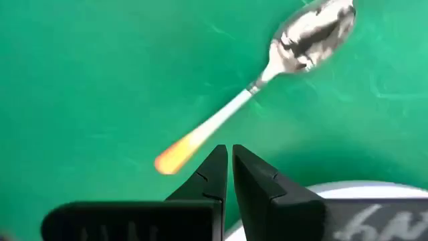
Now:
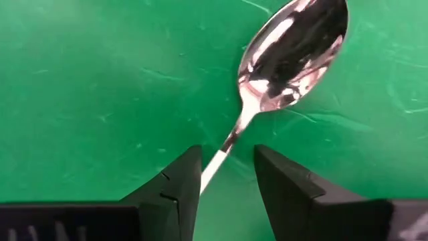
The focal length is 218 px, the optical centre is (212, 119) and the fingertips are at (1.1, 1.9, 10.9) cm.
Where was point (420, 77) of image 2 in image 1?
[394, 74]
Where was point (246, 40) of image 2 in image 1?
[283, 18]
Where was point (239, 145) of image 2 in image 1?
[261, 93]
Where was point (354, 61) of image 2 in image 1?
[354, 51]
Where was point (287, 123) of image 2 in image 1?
[297, 85]
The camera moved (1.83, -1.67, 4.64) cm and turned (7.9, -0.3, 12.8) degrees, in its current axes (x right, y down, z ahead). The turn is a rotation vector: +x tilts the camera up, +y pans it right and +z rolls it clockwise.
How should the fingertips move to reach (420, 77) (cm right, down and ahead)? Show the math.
Same point in image 1: (394, 74)
Lens distortion: small
With the camera's turn undone = (394, 74) rotated by (-7.9, 0.3, -12.8) degrees = (379, 66)
Shift in x = 379 - 420 = -41 px
Pixels from centre = 379 - 212 = 167 px
Depth = (focal length × move right - pixels from centre × move ahead) / shift = (218 × 1.83 - 167 × 4.64) / (-41) = (398.94 - 774.88) / (-41) = -375.94 / (-41) = 9.2 cm
Right of the camera ≈ 8.9 cm
Down from the camera ≈ -1.7 cm
Offset = (right, down, depth) - fingertips = (8.9, -1.7, 9.2) - (1.1, 1.9, 10.9) = (7.8, -3.6, -1.7) cm
Between the fingers? no
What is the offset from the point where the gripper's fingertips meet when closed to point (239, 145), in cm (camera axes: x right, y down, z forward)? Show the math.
Same point in image 1: (261, 93)
Lens distortion: small
With the camera's turn undone = (261, 93) rotated by (-7.9, 0.3, -12.8) degrees = (258, 113)
Shift in y = 113 - 145 = -32 px
Pixels from centre = 113 - 119 = -6 px
Depth = (focal length × move down - pixels from centre × move ahead) / shift = (218 × (-1.67) - (-6) × 4.64) / (-32) = (-364.06 - (-27.84)) / (-32) = -336.22 / (-32) = 10.5 cm
Right of the camera = (x - centre x) × depth / focal length = (239 - 212) × 10.5 / 218 = 1.3 cm
Down from the camera = (y - centre y) × depth / focal length = (145 - 119) × 10.5 / 218 = 1.3 cm
Offset = (right, down, depth) - fingertips = (1.3, 1.3, 10.5) - (1.1, 1.9, 10.9) = (0.2, -0.6, -0.4) cm
Between the fingers? yes
